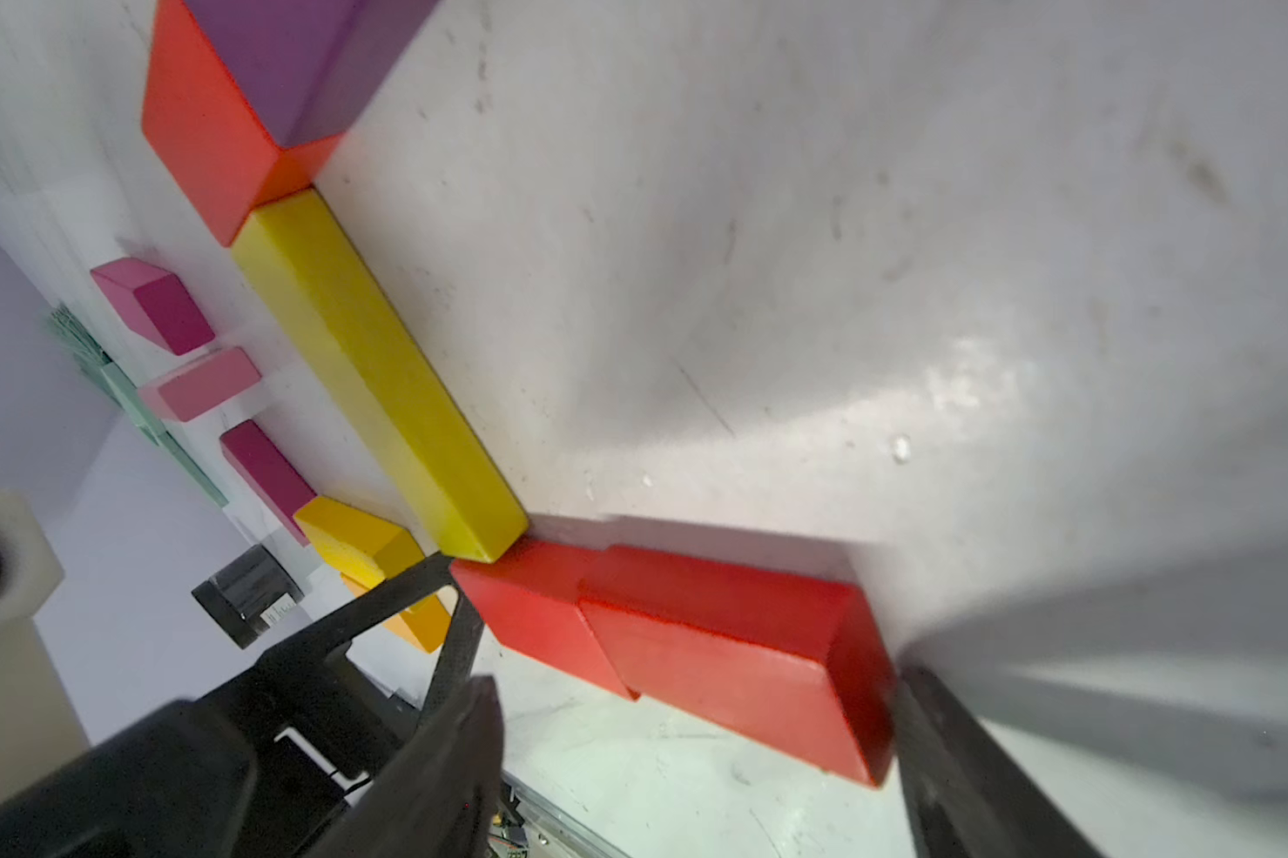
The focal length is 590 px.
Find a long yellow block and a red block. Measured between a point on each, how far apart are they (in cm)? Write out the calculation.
Long yellow block: pixel (292, 250), depth ~ 12.4 cm
Red block: pixel (757, 649), depth ~ 9.1 cm
Difference in the image plane ~ 11.4 cm
Depth difference = 12.4 - 9.1 = 3.3 cm
Total distance = sqrt(difference in the image plane**2 + depth difference**2) = sqrt(11.4**2 + 3.3**2) = 11.9 cm
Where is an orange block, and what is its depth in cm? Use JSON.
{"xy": [234, 170], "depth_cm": 11.3}
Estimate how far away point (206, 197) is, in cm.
12.9
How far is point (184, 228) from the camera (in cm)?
19.8
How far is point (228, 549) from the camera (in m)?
0.67
